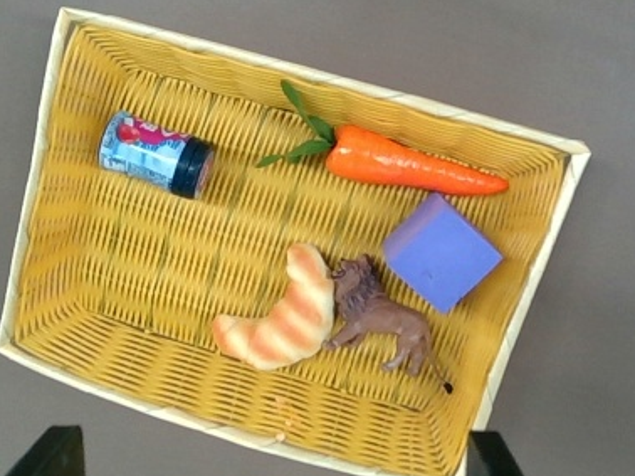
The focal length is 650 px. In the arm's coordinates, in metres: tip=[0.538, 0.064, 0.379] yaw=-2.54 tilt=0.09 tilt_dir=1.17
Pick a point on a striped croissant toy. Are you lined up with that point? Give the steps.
Striped croissant toy: pixel (274, 340)
Spot straight below the gripper: (343, 204)
Error right in the image ≈ -0.055 m
Error up in the image ≈ -0.104 m
Image right, in the arm's axes = (cos(yaw), sin(yaw)) = (cos(-2.54), sin(-2.54)) = (-0.824, -0.566)
Image up, in the arm's axes = (-sin(yaw), cos(yaw)) = (0.566, -0.824)
Move = error right × image right + error up × image up = -0.055 × (-0.824, -0.566) + (-0.104) × (0.566, -0.824) = (-0.014, 0.117) m
Goal = tip + move = (0.538, 0.064) + (-0.014, 0.117) = (0.524, 0.181) m
Distance to move = √((-0.014)² + 0.117²) = 0.118 m
Lined up (within 0.02 m)? 0.118 ≥ 0.02, so no
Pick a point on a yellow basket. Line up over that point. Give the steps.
Yellow basket: pixel (125, 268)
Spot straight below the gripper: (343, 204)
Error right in the image ≈ -0.188 m
Error up in the image ≈ -0.054 m
Image right, in the arm's axes = (cos(yaw), sin(yaw)) = (cos(-2.54), sin(-2.54)) = (-0.824, -0.566)
Image up, in the arm's axes = (-sin(yaw), cos(yaw)) = (0.566, -0.824)
Move = error right × image right + error up × image up = -0.188 × (-0.824, -0.566) + (-0.054) × (0.566, -0.824) = (0.124, 0.151) m
Goal = tip + move = (0.538, 0.064) + (0.124, 0.151) = (0.662, 0.215) m
Distance to move = √(0.124² + 0.151²) = 0.195 m
Lined up already (within 0.02 m)? 0.195 ≥ 0.02, so no
